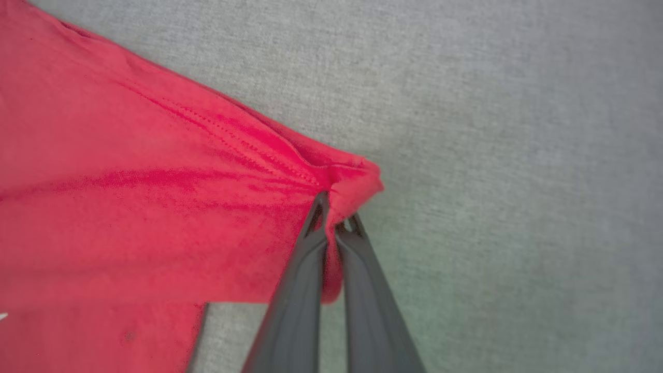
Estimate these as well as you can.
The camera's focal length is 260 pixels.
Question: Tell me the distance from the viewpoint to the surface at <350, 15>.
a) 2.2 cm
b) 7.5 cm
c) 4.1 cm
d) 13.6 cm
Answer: d

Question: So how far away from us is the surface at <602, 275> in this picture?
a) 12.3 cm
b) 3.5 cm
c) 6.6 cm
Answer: a

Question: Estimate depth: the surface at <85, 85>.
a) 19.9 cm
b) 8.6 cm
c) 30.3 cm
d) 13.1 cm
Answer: d

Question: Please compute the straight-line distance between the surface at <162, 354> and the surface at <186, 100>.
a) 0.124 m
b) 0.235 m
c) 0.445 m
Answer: a

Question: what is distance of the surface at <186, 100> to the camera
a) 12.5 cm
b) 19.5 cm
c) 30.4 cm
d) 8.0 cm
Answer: a

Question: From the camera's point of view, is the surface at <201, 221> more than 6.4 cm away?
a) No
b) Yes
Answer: b

